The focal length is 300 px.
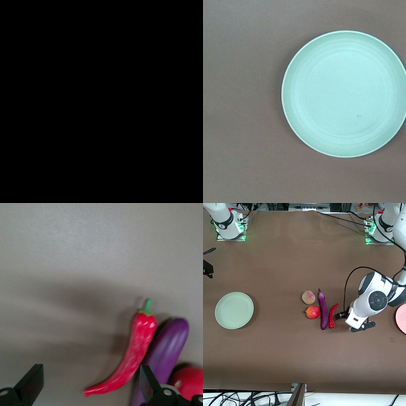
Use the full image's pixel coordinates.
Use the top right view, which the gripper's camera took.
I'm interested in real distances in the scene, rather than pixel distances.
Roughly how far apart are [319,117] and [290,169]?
0.394ft

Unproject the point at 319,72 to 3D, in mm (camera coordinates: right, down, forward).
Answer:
(28, -51, 527)

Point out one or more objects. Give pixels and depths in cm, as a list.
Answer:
- green plate (345, 94): 52.8 cm

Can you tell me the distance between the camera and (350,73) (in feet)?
1.708

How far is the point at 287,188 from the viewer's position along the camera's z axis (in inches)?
22.87

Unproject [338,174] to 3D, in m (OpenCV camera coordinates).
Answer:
(0.067, 0.141, 0.561)

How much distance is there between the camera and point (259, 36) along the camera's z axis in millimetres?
542

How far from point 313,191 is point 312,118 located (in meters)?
0.149

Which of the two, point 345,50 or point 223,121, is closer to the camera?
point 345,50

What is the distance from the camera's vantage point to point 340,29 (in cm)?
51.9

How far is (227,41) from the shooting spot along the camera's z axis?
55.1 centimetres

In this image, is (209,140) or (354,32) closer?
(354,32)

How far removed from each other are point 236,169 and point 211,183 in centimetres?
6.2

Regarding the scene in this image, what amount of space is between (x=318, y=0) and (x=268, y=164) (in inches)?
12.50

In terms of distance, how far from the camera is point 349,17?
514 millimetres

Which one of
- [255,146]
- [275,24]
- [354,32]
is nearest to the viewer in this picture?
[354,32]

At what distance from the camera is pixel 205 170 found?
59.8cm

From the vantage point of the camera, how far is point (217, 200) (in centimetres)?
60.6
